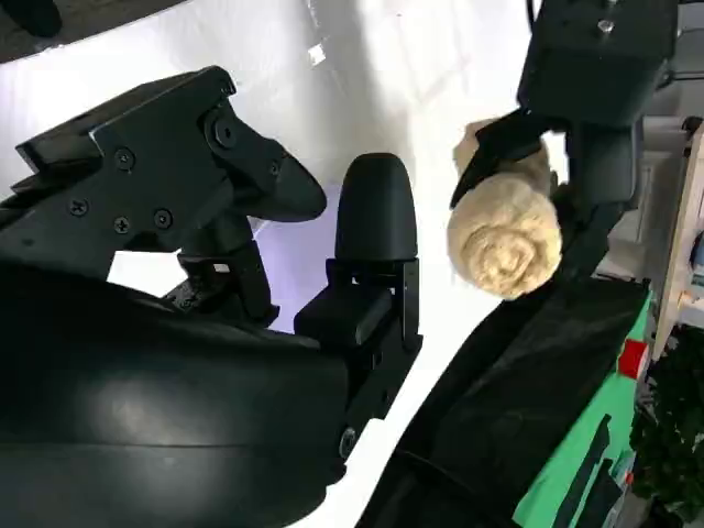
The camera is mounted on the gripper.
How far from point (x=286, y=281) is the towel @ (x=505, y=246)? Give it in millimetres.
158 mm
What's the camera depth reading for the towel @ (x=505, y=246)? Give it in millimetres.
220 mm
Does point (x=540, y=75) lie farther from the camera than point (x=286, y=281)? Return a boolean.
false
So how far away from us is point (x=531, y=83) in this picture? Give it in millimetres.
205 mm
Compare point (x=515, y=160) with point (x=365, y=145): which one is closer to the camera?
point (x=515, y=160)
